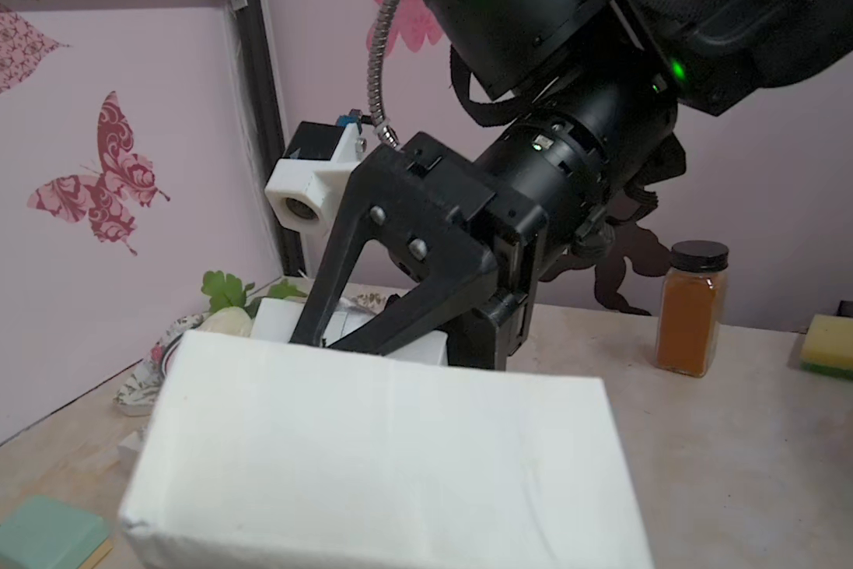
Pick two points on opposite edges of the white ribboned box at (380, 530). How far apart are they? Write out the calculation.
Real span: about 6.8 cm
Edges: (123, 501), (652, 562)
Span in the image = sqrt((652 - 123)^2 + (562 - 501)^2) = 533 px
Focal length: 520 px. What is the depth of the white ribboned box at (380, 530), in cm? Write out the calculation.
Depth = focal length * real span / span in the image = 520 * 6.8 / 533 = 6.6 cm
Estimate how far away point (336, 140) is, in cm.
26.6
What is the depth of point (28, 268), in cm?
57.2
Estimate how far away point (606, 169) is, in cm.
20.8
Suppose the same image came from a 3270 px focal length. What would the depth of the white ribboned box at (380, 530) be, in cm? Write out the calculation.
Depth = focal length * real span / span in the image = 3270 * 6.8 / 533 = 41.7 cm
